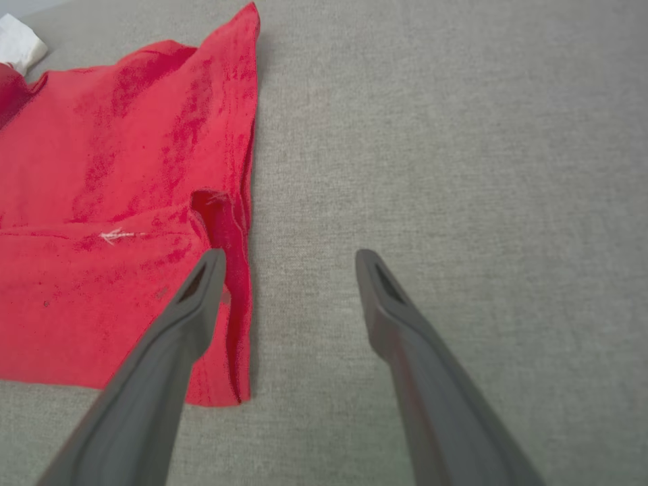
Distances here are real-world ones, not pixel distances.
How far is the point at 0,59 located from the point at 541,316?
46.0 cm

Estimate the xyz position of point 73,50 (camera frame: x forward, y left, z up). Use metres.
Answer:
(0.267, 0.227, 0.176)

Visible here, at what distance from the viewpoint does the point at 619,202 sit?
0.164 metres

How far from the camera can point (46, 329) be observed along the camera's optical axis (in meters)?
0.160

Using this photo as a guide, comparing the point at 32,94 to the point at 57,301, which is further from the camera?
the point at 32,94

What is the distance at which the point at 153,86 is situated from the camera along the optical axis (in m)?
0.216

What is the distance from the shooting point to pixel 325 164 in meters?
0.182

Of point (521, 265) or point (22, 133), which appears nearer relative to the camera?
point (521, 265)

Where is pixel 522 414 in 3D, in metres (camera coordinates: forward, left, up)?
(0.138, -0.079, -0.068)

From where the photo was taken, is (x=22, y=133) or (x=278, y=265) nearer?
(x=278, y=265)

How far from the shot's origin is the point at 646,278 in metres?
0.151

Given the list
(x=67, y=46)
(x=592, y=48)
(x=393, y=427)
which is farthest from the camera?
(x=67, y=46)

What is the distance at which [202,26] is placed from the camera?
9.93 inches

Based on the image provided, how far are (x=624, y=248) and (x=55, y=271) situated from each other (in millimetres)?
285

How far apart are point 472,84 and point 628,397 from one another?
16.7 centimetres

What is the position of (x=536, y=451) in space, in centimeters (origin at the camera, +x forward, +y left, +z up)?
(13.3, -8.2, -8.0)

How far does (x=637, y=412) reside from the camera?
0.134 m

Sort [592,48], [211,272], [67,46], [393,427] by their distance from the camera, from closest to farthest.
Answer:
[211,272]
[393,427]
[592,48]
[67,46]

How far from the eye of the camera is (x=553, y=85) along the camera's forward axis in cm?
19.2

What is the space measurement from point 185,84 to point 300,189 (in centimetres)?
11.0

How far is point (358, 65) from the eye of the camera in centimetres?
21.0

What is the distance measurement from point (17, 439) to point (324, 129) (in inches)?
9.28

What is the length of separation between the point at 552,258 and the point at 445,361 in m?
0.117
